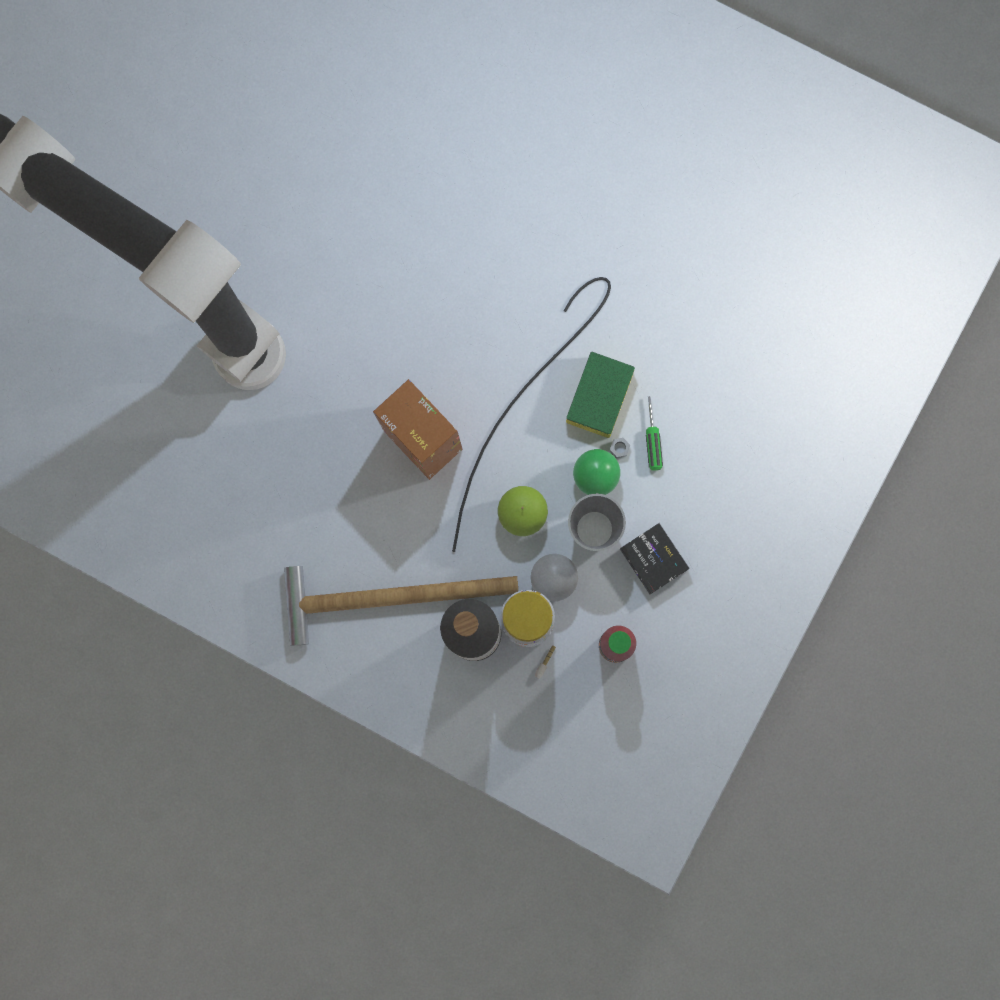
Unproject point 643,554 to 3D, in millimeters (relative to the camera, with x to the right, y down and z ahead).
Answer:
(201, 76, 2356)

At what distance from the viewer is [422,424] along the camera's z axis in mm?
2243

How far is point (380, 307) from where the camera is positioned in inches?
95.76

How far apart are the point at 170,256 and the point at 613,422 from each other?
2.443 feet

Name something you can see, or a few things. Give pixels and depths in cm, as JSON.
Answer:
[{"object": "screwdriver", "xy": [653, 443], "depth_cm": 238.0}, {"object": "bottle", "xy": [470, 630], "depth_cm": 207.2}]

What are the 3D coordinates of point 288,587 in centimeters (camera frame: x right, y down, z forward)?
(-29.7, 12.3, 236.1)

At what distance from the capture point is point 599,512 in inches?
93.85

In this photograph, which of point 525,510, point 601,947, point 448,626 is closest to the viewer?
point 448,626

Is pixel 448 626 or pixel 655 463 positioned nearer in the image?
pixel 448 626

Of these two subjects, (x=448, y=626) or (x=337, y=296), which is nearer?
(x=448, y=626)

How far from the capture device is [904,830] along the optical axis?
3.144 m

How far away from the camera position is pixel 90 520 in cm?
240.3

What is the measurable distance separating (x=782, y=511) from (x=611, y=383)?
303 millimetres

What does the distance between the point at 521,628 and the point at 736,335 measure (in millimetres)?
542

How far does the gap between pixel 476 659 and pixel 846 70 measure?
1017mm

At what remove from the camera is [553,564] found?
91.27 inches

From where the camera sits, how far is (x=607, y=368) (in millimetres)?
2376

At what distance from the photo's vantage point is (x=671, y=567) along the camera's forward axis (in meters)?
2.353
